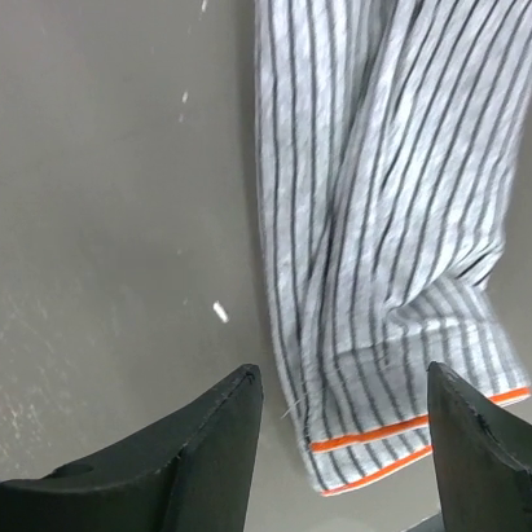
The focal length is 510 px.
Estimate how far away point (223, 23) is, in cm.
16.2
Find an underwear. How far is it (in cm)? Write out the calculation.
Pixel: (396, 194)
Endpoints: (262, 248), (502, 248)
Size in the image = 502 - 262 = 240 px
True size ≈ 8.4 cm
Depth = focal length · true size / size in the image = 510 · 8.4 / 240 = 17.9 cm
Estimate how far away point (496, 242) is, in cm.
18.4
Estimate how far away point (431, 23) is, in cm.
16.0
